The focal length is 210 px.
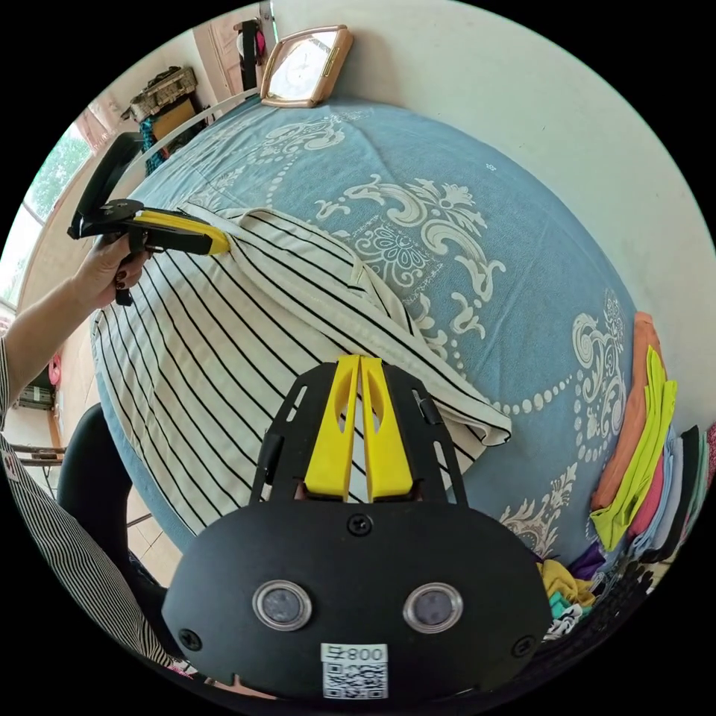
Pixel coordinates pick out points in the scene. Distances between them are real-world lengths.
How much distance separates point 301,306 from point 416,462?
0.181 metres

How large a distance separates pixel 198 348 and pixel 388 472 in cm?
24.3

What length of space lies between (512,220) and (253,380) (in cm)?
43.4

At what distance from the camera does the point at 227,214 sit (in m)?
0.234

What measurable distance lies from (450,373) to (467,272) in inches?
5.24

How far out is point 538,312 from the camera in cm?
21.5

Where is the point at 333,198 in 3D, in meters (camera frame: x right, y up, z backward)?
(-0.039, 0.243, -0.245)

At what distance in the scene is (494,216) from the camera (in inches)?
9.31

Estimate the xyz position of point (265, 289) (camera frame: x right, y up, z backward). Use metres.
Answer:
(-0.104, 0.084, -0.208)

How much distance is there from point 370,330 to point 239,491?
8.30 inches

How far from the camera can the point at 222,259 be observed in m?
0.219

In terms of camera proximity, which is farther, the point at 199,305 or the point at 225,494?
the point at 199,305

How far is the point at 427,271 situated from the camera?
225 mm

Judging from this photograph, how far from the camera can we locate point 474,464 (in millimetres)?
187

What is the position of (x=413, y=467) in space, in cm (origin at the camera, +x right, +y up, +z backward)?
(1.8, -3.4, -6.5)

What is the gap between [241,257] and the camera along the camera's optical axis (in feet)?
0.701

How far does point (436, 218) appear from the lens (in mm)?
236

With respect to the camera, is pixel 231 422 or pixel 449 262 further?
pixel 449 262

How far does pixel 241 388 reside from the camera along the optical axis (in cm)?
19.1

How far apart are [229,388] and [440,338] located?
0.745 feet
